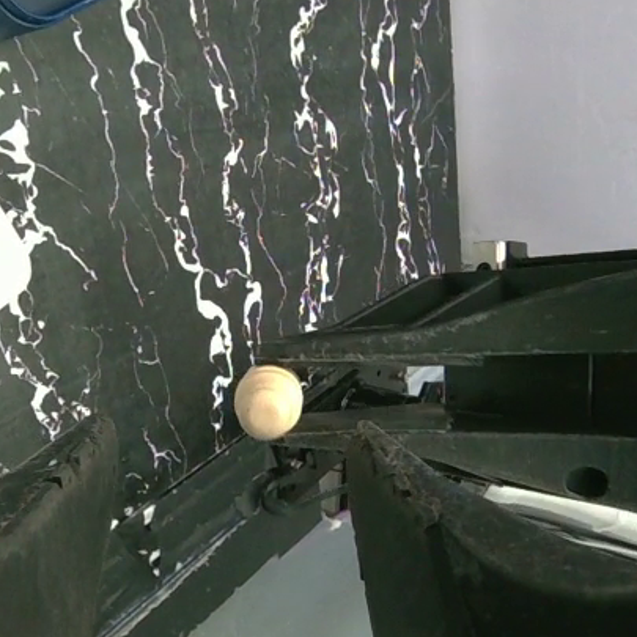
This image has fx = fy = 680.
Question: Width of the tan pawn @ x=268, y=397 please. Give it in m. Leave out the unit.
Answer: 0.016

